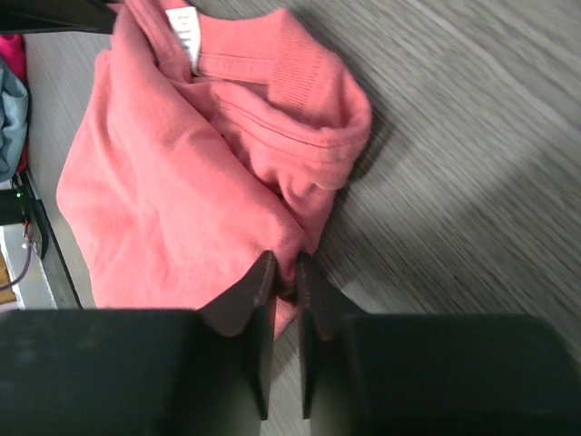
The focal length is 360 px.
Roughly how far is pixel (397, 306) from pixel (362, 236) in the actual scene?
Answer:
1.2 inches
So how far away from us is pixel (397, 306) in this picture?
Answer:
5.3 inches
Can you tell me whether pixel (546, 267) or pixel (245, 410) is closer to the camera?
Answer:
Pixel (245, 410)
depth from camera for pixel (399, 138)
Answer:
4.9 inches
Which is closest to the camera between pixel (253, 276) and pixel (362, 236)?
Answer:
Pixel (253, 276)
Give the depth of pixel (445, 28) relative to the camera.
Answer:
4.3 inches
I'd like to know the distance between pixel (253, 276) and pixel (245, 410).
Answer:
1.8 inches
